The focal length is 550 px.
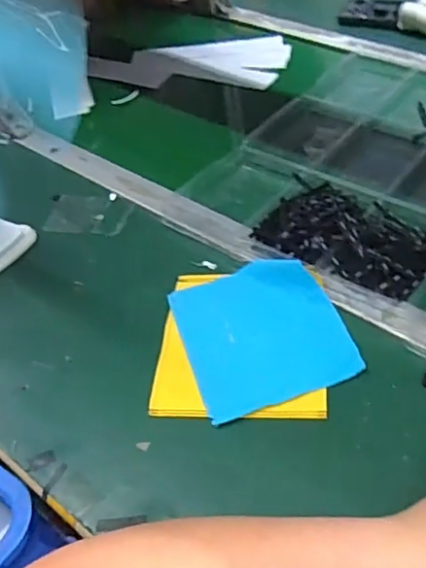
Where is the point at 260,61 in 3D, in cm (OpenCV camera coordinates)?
(7.8, -34.7, 92.4)

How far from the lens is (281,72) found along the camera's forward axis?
2.909ft

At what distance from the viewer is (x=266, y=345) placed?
509 millimetres

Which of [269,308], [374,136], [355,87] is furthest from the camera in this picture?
[355,87]

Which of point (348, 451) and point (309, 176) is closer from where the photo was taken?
point (348, 451)

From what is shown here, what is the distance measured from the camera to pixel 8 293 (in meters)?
0.626

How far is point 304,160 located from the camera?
0.691m

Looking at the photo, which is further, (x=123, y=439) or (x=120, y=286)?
(x=120, y=286)

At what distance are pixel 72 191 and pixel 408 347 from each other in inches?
18.25

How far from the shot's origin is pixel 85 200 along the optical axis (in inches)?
28.24

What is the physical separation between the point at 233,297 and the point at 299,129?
13.79 inches

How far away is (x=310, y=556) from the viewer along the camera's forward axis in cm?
31.2

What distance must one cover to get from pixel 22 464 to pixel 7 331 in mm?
166

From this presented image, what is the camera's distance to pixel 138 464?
44.7cm

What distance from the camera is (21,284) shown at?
63.3 cm

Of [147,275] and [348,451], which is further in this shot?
[147,275]

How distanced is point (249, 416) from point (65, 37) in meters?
0.648

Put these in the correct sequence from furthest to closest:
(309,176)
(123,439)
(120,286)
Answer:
(309,176) > (120,286) > (123,439)

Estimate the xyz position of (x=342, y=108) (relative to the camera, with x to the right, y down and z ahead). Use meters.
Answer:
(0.185, -0.244, 0.803)

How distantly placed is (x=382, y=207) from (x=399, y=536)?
0.387 metres

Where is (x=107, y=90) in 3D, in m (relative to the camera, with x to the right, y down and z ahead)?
(-0.165, -0.303, 0.953)

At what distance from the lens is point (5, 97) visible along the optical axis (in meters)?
0.842

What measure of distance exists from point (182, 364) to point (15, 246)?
269 millimetres
